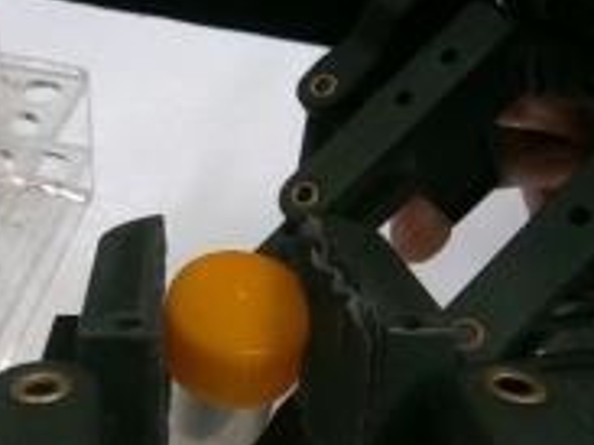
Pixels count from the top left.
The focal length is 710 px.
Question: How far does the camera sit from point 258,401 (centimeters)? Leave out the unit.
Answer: 9

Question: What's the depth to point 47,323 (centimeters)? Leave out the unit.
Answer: 28

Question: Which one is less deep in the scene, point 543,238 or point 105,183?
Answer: point 543,238

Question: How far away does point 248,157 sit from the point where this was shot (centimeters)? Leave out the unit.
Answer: 38

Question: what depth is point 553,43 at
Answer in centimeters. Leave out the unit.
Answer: 13

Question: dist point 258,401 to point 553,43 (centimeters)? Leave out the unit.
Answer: 8

